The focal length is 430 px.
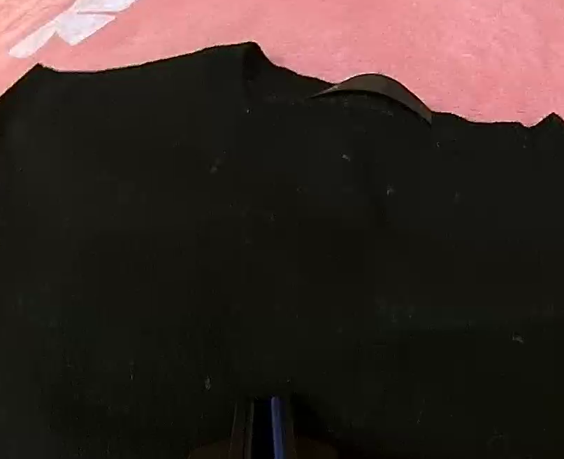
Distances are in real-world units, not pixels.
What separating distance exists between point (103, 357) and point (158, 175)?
79mm

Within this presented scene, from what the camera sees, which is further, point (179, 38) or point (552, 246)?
point (179, 38)

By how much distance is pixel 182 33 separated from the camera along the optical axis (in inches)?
9.89

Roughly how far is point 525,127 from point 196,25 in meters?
0.20

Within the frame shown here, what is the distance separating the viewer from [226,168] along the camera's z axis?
0.17 meters

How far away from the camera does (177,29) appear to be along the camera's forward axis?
25.5 cm

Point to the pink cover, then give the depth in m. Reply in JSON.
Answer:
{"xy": [403, 9], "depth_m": 0.237}

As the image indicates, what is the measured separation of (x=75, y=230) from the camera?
0.563ft

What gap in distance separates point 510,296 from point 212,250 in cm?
10.9

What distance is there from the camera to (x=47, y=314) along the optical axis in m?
0.15

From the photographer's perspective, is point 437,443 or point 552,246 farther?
point 552,246

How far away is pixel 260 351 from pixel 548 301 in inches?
4.11

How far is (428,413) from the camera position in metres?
0.12

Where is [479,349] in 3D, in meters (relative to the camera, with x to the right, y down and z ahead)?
(0.065, 0.037, 0.127)

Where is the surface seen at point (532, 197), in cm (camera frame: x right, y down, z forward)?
(10.1, -1.7, 15.3)

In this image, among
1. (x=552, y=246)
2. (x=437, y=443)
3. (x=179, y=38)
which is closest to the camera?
(x=437, y=443)

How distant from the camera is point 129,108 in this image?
20.4cm

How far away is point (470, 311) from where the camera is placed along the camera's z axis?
0.438 ft
